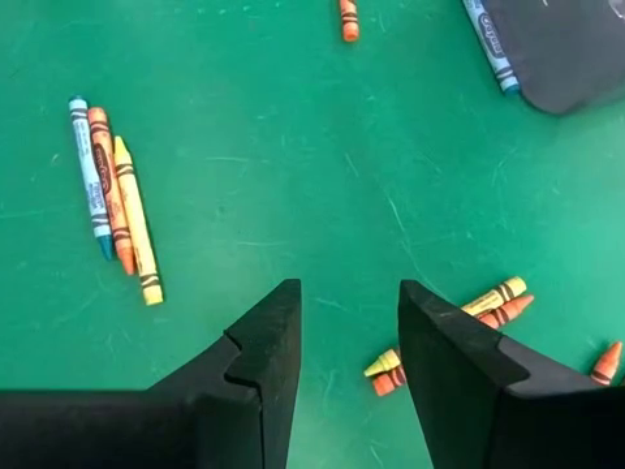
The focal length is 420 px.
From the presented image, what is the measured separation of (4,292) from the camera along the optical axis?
0.222 metres

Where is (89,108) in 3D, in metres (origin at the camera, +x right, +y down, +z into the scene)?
(-0.122, -0.069, 0.231)

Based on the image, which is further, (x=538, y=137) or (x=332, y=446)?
(x=538, y=137)

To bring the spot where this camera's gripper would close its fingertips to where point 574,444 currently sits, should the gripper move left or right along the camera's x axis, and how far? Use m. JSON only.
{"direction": "right", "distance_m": 0.017}

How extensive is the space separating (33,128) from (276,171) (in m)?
0.138

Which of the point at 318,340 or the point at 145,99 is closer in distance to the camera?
the point at 318,340

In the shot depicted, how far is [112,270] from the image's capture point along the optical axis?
22.3cm

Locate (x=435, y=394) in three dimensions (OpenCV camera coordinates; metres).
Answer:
(0.024, 0.031, 0.082)

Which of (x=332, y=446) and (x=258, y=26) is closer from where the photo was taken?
(x=332, y=446)

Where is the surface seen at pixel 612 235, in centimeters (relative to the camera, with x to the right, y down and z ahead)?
(16.1, 0.0, 22.4)

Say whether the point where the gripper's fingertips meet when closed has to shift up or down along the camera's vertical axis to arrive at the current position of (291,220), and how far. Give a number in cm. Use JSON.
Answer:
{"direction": "up", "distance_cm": 2.5}

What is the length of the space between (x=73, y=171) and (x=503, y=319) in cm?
23.9

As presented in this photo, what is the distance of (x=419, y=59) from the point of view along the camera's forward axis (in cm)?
24.0

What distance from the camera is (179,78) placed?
239mm

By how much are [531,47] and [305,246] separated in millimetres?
153

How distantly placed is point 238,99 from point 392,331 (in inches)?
5.93

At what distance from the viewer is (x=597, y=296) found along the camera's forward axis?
21.9cm

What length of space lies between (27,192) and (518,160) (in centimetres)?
26.8

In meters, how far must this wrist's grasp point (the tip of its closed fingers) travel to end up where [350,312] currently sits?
0.111

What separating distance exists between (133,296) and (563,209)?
233 mm

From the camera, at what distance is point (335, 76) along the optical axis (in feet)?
0.783

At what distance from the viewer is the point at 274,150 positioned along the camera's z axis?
0.761 ft

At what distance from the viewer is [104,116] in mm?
231

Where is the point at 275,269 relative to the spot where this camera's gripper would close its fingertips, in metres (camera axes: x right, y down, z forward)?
(-0.031, 0.001, 0.113)

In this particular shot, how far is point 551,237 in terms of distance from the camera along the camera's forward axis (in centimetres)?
22.4
